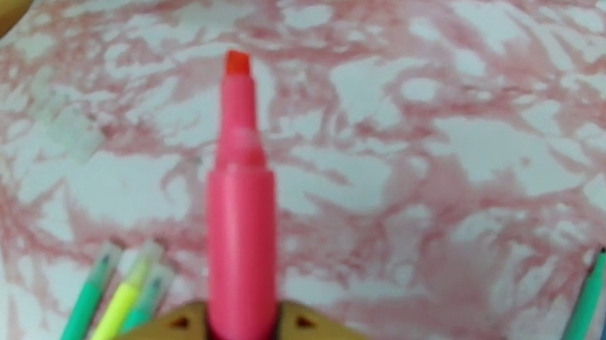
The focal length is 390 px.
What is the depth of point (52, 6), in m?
0.539
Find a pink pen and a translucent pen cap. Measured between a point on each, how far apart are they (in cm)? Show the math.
Pink pen: pixel (242, 299), depth ≈ 7.2 cm
Translucent pen cap: pixel (106, 262), depth ≈ 25.5 cm
Difference across the image ≈ 11.8 cm
Depth difference = 25.5 - 7.2 = 18.3 cm
Distance = √(difference across the image² + depth difference²) = √(11.8² + 18.3²) = 21.8 cm
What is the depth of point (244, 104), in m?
0.084
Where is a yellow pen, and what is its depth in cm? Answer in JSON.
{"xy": [125, 297], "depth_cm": 23.0}
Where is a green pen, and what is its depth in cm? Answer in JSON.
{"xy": [91, 294], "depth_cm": 23.8}
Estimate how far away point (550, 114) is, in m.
0.232
